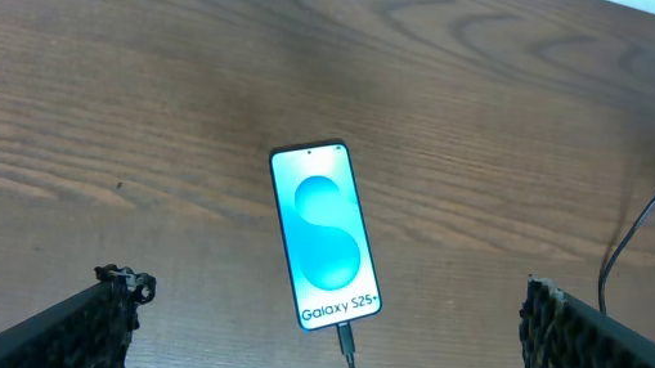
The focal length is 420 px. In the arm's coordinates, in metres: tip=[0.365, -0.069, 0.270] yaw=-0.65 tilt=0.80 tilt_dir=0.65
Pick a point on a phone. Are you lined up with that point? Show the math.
Phone: at (336, 292)
Spot straight below the gripper: (246, 296)
Offset right in the picture ~ 0.075 m
Offset up in the picture ~ 0.003 m
Picture right, in the arm's axes = (cos(yaw), sin(yaw)) = (cos(-0.65), sin(-0.65)) = (0.796, -0.605)
Picture up, in the arm's axes = (-sin(yaw), cos(yaw)) = (0.605, 0.796)
Move = offset right * picture right + offset up * picture up = 0.075 * (0.796, -0.605) + 0.003 * (0.605, 0.796) = (0.062, -0.043) m
Goal = tip + move = (0.365, -0.069) + (0.062, -0.043) = (0.427, -0.112) m
Length of the move = sqrt(0.062**2 + (-0.043)**2) = 0.075 m
Lined up (within 0.02 m)? 0.075 >= 0.02, so no
